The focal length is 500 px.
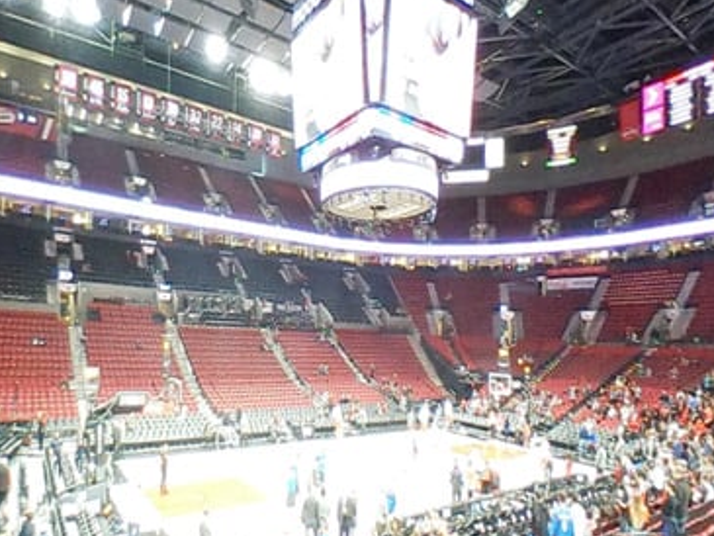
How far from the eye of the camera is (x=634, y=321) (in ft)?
91.2

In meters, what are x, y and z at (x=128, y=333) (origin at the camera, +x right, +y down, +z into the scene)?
(-10.02, 2.87, 20.58)

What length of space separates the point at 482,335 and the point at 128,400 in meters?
22.4

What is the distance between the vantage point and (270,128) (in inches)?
902

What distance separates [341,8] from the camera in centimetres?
830

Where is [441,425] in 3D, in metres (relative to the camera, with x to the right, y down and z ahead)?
(3.75, 7.38, 23.21)

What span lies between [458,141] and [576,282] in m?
25.7

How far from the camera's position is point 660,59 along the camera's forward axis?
74.7ft

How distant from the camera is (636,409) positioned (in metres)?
20.8

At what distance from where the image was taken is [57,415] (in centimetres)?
1488

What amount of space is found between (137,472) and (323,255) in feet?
69.5

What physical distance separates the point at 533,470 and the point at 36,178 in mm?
22376

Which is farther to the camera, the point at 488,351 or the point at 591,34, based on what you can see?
the point at 488,351

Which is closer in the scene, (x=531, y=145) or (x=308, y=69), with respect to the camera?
(x=308, y=69)

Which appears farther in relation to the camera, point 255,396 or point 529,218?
point 529,218

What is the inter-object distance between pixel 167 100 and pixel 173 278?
8.99m

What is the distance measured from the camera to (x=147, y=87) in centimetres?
1958

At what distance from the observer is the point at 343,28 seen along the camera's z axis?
829 cm

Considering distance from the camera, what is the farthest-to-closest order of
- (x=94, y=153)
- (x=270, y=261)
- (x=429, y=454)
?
(x=270, y=261)
(x=94, y=153)
(x=429, y=454)

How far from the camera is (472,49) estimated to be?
9.34 m

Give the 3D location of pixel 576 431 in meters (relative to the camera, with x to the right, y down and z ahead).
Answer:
(8.44, 6.55, 20.45)

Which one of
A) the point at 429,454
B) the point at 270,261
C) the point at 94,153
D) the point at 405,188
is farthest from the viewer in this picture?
the point at 270,261

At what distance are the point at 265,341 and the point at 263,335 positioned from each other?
1.56 feet
